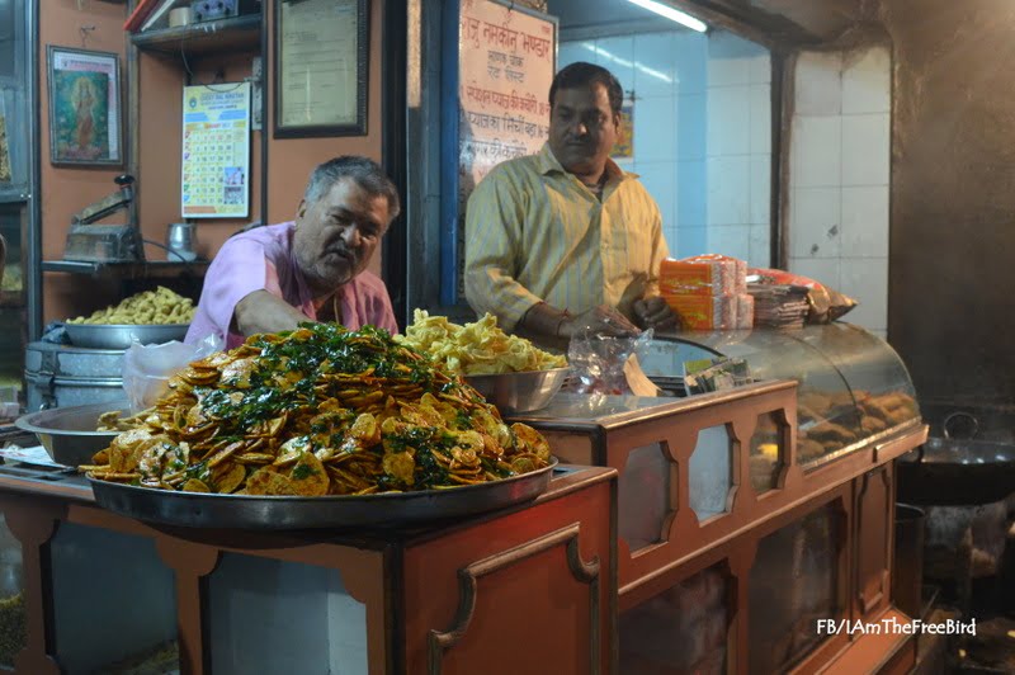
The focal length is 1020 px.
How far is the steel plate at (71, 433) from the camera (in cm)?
163.1
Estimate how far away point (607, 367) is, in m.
2.406
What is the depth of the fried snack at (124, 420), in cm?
169.7
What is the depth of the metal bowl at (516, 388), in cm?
193.1
